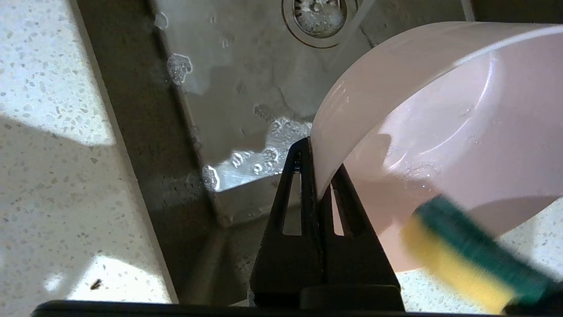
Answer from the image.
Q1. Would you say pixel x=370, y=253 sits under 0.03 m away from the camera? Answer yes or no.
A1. no

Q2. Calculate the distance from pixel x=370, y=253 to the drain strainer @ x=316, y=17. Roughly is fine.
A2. 0.44 m

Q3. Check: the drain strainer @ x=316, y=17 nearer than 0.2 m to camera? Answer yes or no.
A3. no

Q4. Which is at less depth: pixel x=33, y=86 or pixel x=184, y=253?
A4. pixel x=33, y=86

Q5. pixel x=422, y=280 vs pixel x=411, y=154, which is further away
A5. pixel x=422, y=280

